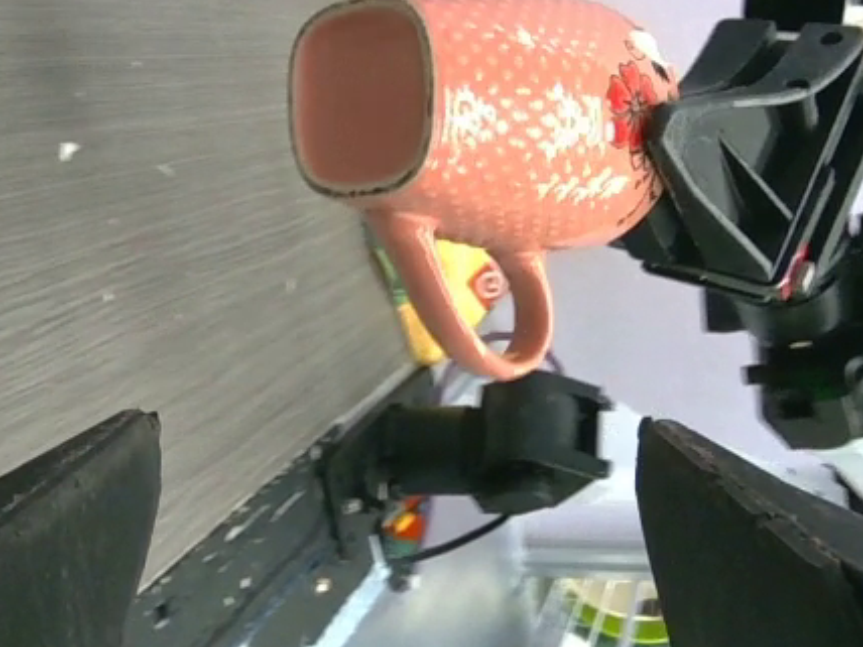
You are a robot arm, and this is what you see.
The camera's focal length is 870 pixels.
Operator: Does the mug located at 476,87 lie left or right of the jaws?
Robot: Right for the mug located at 476,87.
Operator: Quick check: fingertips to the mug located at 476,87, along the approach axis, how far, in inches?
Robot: About 3.6 inches.
